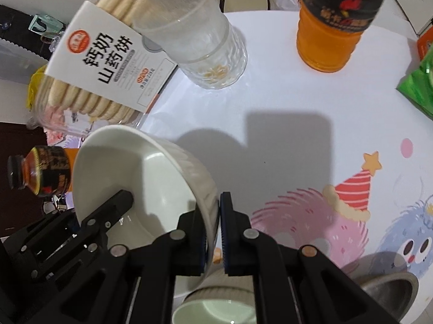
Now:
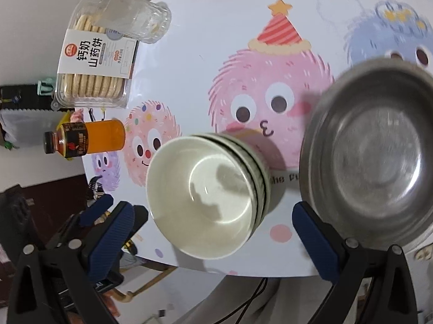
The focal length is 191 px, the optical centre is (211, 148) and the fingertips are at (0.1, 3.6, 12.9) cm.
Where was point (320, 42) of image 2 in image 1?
[376, 218]
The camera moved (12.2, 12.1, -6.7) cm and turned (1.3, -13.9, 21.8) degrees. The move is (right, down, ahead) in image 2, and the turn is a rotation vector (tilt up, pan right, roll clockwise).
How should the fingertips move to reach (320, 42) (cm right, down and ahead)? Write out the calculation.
Match in image 1: (376, 218)
Lens distortion: too large to triangulate
Depth: about 16.3 cm
Right of the camera: about 12.2 cm
Down from the camera: about -12.0 cm
Offset = (right, down, depth) - fingertips = (12.2, -12.0, 16.3) - (0.1, 3.6, 12.9) = (12.1, -15.6, 3.4) cm
Is that point where the fingertips would close? no
